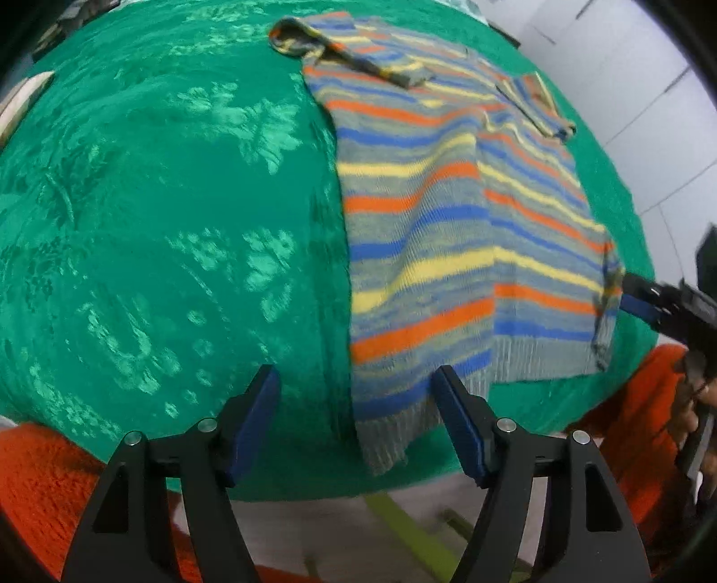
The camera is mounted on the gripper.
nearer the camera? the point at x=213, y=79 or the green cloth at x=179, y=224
The green cloth at x=179, y=224.

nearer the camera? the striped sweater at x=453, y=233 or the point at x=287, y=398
The point at x=287, y=398.

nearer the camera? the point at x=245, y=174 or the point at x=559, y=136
The point at x=245, y=174.

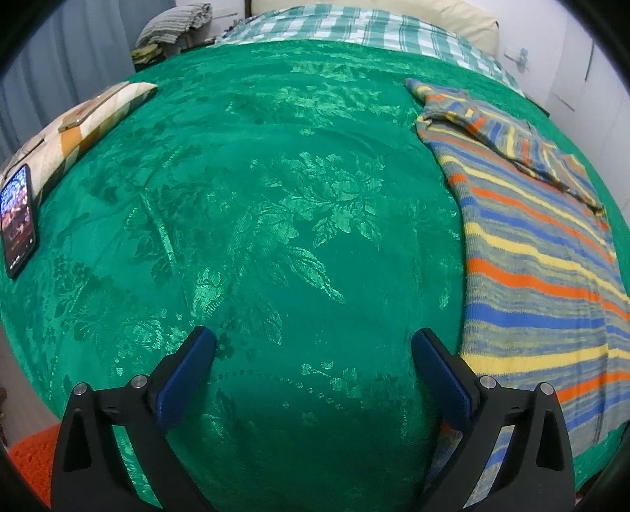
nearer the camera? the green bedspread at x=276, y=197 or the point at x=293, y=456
The point at x=293, y=456.

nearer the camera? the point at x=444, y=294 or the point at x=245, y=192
The point at x=444, y=294.

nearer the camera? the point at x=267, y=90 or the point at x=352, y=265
The point at x=352, y=265.

